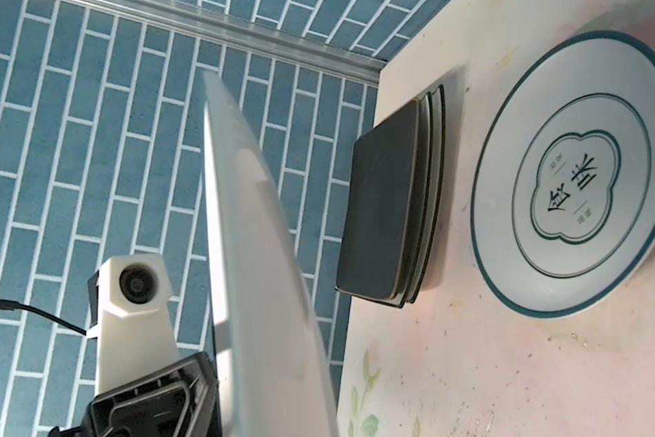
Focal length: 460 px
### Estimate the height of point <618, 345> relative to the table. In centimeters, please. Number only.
0.0

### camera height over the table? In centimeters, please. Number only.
24.8

